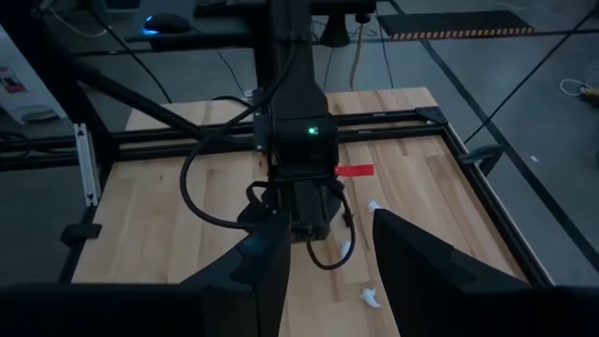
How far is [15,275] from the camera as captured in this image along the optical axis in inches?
18.68

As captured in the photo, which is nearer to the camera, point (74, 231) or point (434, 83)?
point (74, 231)

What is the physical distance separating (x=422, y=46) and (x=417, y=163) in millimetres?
2517

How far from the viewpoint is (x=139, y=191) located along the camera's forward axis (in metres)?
0.584

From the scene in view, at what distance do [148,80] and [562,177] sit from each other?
281.7 cm

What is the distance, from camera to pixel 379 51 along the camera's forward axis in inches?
104.79

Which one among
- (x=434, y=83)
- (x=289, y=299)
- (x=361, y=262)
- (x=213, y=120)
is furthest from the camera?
(x=434, y=83)

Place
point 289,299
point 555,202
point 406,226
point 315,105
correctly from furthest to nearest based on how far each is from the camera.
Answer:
point 555,202 > point 289,299 > point 315,105 > point 406,226

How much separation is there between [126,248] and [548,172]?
2.165 meters

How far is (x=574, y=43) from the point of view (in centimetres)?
281.7

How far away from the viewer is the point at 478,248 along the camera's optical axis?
1.715ft

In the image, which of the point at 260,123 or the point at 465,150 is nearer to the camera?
the point at 260,123

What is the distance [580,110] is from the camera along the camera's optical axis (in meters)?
2.166

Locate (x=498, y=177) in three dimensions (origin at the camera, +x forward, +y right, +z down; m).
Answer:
(1.750, 1.137, 0.046)

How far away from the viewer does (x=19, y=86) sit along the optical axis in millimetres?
1719

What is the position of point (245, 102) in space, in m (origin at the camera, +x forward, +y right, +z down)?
(0.760, -0.140, -0.167)

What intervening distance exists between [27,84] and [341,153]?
201.9 centimetres

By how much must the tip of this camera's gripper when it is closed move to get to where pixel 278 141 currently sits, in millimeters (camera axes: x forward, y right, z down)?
(206, -35, -47)

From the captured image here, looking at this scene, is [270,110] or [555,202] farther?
[555,202]

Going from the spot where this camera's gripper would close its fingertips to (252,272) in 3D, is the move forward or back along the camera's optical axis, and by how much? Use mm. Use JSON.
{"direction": "back", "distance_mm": 46}

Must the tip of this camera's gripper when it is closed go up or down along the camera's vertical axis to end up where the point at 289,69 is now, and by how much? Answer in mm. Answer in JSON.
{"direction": "up", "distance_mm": 121}

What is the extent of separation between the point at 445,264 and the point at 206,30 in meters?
0.960

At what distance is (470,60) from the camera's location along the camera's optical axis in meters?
2.605

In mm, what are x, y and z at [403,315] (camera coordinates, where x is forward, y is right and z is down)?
(81, 27, 39)

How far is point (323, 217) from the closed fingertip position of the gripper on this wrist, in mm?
239

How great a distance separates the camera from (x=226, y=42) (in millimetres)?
886

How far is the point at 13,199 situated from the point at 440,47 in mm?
3047
